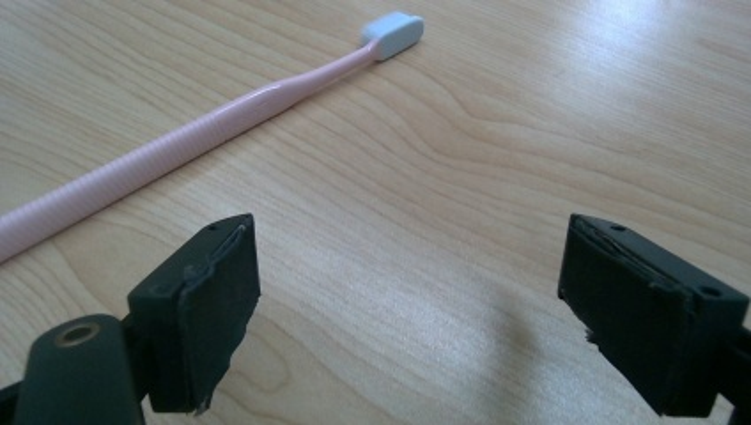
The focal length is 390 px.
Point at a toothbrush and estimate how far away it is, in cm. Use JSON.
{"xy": [220, 110], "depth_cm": 14.3}
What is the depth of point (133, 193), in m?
0.136
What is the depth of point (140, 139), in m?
0.149
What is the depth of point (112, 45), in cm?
17.7
